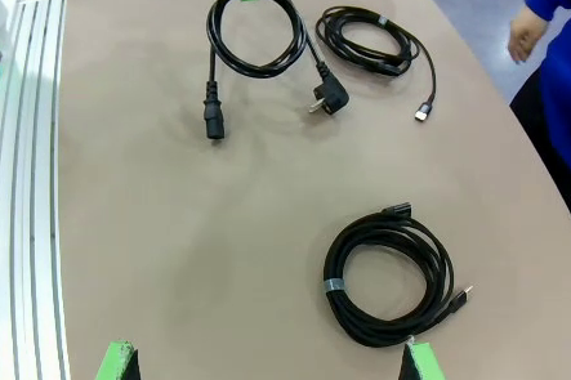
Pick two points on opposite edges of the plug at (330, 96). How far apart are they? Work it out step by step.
Physical size ~ 4.7 cm
Opposite edges: (327, 114), (334, 74)
Size in the image = sqrt((334 - 327)**2 + (114 - 74)**2) = 41 px
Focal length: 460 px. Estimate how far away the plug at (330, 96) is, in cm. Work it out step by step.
Distance = focal length * physical size / size in the image = 460 * 4.7 / 41 = 52.7 cm
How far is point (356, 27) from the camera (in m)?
0.620
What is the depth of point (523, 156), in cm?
53.7
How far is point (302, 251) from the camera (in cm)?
44.4
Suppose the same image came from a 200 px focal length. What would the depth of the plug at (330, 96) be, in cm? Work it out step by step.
Distance = focal length * physical size / size in the image = 200 * 4.7 / 41 = 22.9 cm
